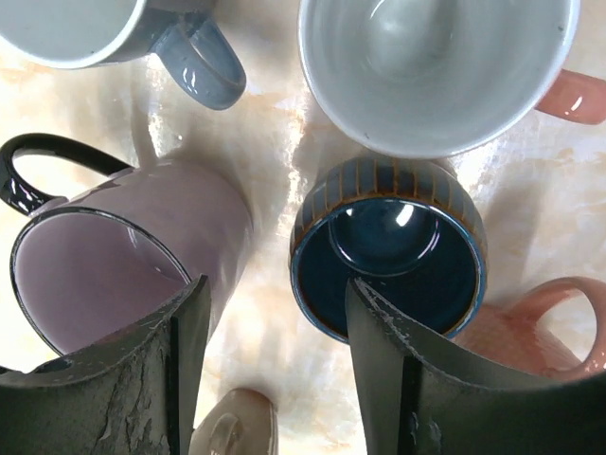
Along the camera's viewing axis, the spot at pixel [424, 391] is 0.068 m out.
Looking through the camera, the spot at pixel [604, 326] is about 0.140 m away.
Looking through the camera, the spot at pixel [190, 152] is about 0.225 m away.
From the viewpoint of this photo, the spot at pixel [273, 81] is 0.203 m away.
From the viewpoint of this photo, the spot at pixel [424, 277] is 0.210 m away.
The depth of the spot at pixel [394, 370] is 0.086 m.
